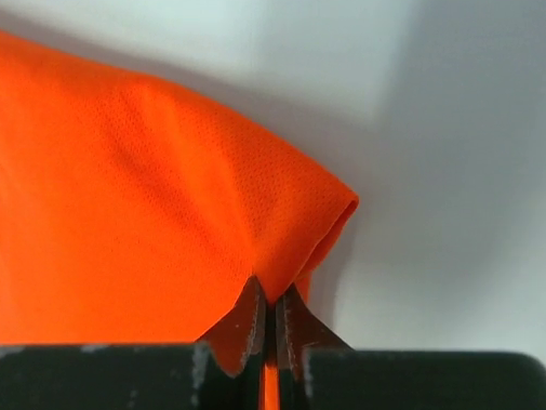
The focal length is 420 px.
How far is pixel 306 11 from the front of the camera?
149 mm

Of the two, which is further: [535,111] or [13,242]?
[13,242]

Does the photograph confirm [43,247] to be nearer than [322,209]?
No

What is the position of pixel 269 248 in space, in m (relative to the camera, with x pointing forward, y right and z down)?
(0.139, -0.001, 0.015)

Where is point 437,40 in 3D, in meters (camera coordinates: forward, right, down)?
(0.136, 0.053, -0.053)

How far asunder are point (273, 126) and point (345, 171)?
3.4cm

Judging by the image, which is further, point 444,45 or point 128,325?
point 128,325

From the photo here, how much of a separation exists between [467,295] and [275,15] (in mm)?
131

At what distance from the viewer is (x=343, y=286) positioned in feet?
0.62

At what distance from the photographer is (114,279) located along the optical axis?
195 mm

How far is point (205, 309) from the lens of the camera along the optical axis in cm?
18.2

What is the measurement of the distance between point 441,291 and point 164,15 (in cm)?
16.1

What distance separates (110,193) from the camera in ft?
0.58

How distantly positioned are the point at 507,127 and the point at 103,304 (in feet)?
0.62

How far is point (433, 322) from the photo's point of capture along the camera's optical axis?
0.18 metres

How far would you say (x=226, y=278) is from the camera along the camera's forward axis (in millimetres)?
172

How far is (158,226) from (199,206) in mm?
24

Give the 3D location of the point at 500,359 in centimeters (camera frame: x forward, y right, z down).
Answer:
(3.3, 1.9, 1.3)

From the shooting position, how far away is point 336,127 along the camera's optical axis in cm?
16.1

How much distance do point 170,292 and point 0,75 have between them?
0.12 meters

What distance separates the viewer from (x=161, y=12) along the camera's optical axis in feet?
0.57
